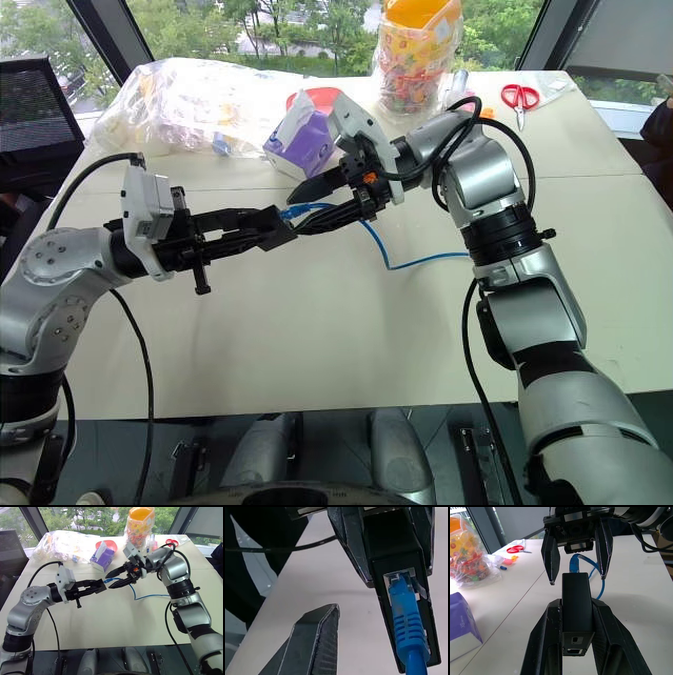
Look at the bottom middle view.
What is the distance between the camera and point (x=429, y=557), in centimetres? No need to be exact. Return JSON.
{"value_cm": 12}

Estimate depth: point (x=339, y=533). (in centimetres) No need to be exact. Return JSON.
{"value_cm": 14}

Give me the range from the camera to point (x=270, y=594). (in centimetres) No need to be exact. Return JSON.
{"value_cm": 36}

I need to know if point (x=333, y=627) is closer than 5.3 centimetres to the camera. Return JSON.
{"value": false}

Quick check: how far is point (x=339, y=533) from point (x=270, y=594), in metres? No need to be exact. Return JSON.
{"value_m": 0.24}

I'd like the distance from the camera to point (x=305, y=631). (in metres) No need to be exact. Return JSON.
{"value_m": 0.08}

